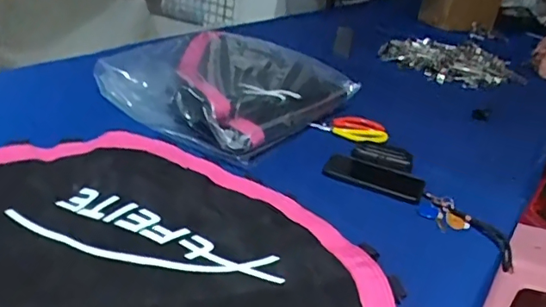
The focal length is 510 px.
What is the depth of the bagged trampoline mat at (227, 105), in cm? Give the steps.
Opposite edges: (94, 67), (358, 89)
Actual size ≈ 56.2 cm
Apparent size = √((358 − 94)² + (89 − 67)²) = 265 px
Depth = focal length × actual size / apparent size = 510 × 56.2 / 265 = 108.2 cm
